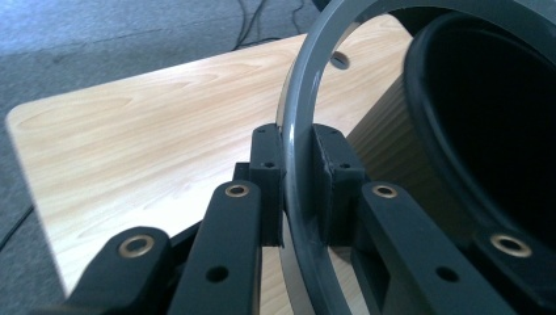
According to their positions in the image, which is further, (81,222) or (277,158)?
(81,222)

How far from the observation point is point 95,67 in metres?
1.115

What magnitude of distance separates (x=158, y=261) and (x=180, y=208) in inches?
13.63

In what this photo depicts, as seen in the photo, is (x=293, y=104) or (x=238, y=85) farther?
(x=238, y=85)

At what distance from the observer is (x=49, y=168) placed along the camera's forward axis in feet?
1.171

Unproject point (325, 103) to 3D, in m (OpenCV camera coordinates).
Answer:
(0.089, -0.101, 0.530)

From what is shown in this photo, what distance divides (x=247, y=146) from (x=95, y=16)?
121.3 cm

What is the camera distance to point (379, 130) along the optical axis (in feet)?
0.891

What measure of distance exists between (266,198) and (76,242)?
0.353 meters

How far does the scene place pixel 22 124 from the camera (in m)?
0.370

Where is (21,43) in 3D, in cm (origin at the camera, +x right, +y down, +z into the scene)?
(-97.0, -43.0, 107.1)

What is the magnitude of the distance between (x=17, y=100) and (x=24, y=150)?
0.878 m

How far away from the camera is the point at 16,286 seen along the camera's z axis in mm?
787

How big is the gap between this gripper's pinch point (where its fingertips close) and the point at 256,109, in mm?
381

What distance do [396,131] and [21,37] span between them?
1439 mm

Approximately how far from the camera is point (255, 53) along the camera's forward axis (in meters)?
0.534

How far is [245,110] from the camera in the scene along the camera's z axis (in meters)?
0.474

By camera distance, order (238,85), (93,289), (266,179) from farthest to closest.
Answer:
(238,85) > (266,179) > (93,289)

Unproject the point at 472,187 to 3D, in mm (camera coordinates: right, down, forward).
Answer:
(127, 19, 184)

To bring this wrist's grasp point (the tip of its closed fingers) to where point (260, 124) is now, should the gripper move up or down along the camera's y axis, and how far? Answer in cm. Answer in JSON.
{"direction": "up", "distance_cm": 5.7}

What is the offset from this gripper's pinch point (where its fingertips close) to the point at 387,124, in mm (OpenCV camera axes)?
(89, -32, 144)

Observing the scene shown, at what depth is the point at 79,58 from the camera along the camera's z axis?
1.114 meters

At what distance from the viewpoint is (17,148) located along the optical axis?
1.169 feet

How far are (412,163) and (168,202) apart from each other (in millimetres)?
302

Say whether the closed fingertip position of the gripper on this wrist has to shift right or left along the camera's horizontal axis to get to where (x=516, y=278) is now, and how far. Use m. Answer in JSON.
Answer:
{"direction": "right", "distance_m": 0.035}

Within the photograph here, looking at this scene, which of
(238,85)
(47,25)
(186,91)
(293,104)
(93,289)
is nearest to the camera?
(93,289)

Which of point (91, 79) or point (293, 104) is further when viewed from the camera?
point (91, 79)
